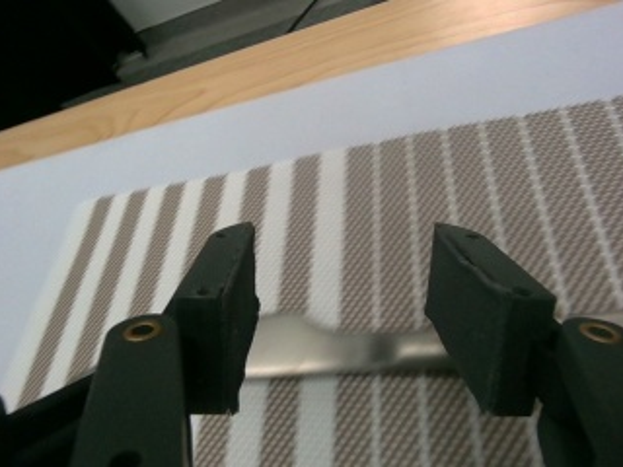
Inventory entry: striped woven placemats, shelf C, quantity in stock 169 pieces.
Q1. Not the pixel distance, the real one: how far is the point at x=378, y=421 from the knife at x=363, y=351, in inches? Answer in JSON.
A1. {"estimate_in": 0.8}

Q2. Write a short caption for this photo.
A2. Gripper above a striped placemat

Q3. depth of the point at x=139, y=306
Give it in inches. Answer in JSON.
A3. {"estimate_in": 6.8}

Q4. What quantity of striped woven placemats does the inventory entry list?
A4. 169 pieces

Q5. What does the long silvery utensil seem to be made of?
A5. It seems to be made of metal.

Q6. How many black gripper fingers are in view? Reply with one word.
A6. Two

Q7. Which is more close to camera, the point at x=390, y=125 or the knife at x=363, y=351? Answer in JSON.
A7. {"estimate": "knife at x=363, y=351"}

